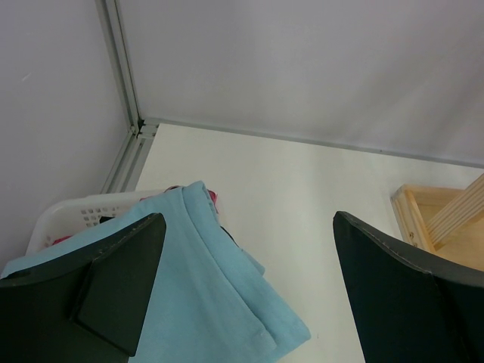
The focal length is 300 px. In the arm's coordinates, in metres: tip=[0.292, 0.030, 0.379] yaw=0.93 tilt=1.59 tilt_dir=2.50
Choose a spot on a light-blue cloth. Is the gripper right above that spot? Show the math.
Light-blue cloth: pixel (214, 311)
Going straight down, the gripper lands at: (226, 326)
Offset right in the picture ≈ -0.014 m
Offset up in the picture ≈ 0.013 m
Picture right, in the arm's axes = (cos(yaw), sin(yaw)) = (cos(0.93), sin(0.93)) = (0.598, 0.802)
Picture up, in the arm's axes = (-sin(yaw), cos(yaw)) = (-0.802, 0.598)
Move = offset right · picture right + offset up · picture up = -0.014 · (0.598, 0.802) + 0.013 · (-0.802, 0.598) = (-0.019, -0.003) m
Goal = tip + move = (0.292, 0.030) + (-0.019, -0.003) = (0.273, 0.027) m
Length of the move = √((-0.019)² + (-0.003)²) = 0.019 m
Lined up (within 0.02 m)? 0.019 < 0.02, so yes
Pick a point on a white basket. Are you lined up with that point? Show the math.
White basket: pixel (68, 217)
Going straight down, the gripper lands at: (226, 326)
Offset right in the picture ≈ -0.242 m
Offset up in the picture ≈ 0.162 m
Picture right, in the arm's axes = (cos(yaw), sin(yaw)) = (cos(0.93), sin(0.93)) = (0.598, 0.802)
Picture up, in the arm's axes = (-sin(yaw), cos(yaw)) = (-0.802, 0.598)
Move = offset right · picture right + offset up · picture up = -0.242 · (0.598, 0.802) + 0.162 · (-0.802, 0.598) = (-0.275, -0.097) m
Goal = tip + move = (0.292, 0.030) + (-0.275, -0.097) = (0.017, -0.067) m
Length of the move = √((-0.275)² + (-0.097)²) = 0.292 m
Lined up (within 0.02 m)? 0.292 ≥ 0.02, so no
